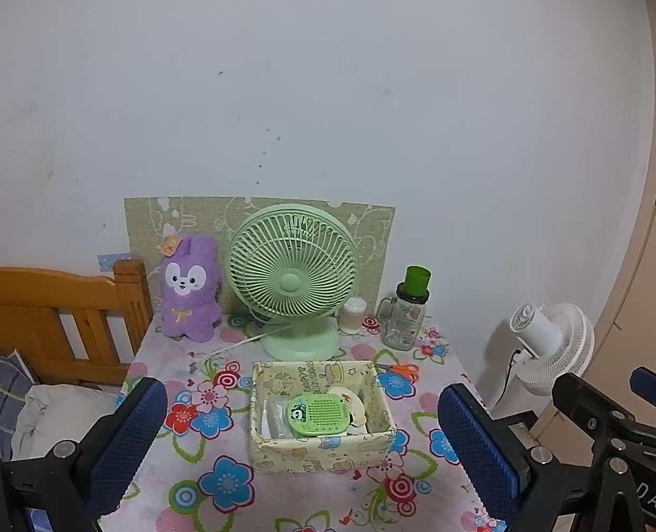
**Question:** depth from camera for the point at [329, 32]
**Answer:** From the lens, the point at [329, 32] is about 52.1 cm away.

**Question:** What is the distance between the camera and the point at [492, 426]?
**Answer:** The estimated depth of the point at [492, 426] from the camera is 8.1 cm.

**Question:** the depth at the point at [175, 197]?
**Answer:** The point at [175, 197] appears at a camera distance of 61.8 cm.

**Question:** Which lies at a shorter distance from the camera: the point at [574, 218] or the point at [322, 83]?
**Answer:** Between the point at [574, 218] and the point at [322, 83], the one closer to the camera is the point at [322, 83].

